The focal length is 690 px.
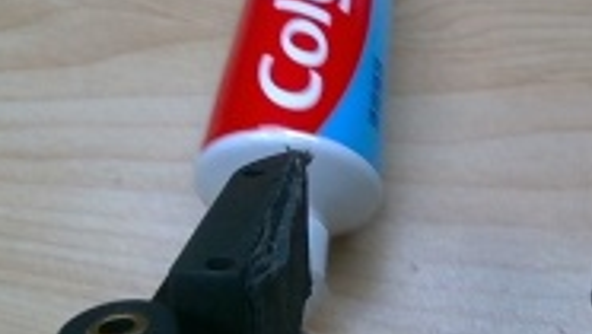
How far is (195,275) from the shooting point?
7.2cm

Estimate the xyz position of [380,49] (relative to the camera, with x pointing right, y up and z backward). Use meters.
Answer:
(0.018, 0.025, -0.148)

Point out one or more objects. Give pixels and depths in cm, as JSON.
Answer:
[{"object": "tube", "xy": [316, 7], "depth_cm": 14.3}]

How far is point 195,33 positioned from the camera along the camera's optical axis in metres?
0.20

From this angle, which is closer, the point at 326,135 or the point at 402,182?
the point at 326,135

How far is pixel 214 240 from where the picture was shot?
0.08 m

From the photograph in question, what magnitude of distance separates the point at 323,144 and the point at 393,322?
0.140 ft

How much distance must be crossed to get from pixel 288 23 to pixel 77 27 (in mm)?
91

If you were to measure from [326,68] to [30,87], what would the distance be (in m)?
0.10

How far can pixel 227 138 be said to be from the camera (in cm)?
13.0

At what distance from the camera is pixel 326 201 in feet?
0.44

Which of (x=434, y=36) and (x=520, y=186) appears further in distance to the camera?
(x=434, y=36)

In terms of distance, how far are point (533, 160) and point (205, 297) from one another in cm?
11.0

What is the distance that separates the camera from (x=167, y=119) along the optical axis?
18.3cm

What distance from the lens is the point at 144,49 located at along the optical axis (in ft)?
0.66

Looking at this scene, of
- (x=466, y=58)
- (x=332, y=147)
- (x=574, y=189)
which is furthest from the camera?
(x=466, y=58)

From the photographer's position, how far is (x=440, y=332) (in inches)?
5.50

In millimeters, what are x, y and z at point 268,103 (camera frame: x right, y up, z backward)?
(-4, 12, -130)
